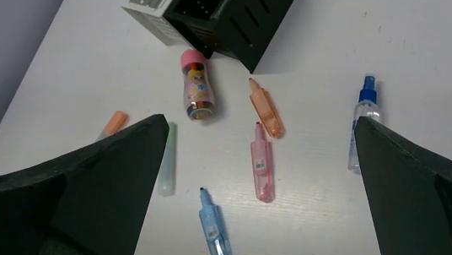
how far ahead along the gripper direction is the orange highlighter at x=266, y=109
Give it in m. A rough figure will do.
0.20 m

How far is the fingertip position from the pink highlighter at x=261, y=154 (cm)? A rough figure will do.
32 cm

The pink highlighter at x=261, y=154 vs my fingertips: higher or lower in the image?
lower

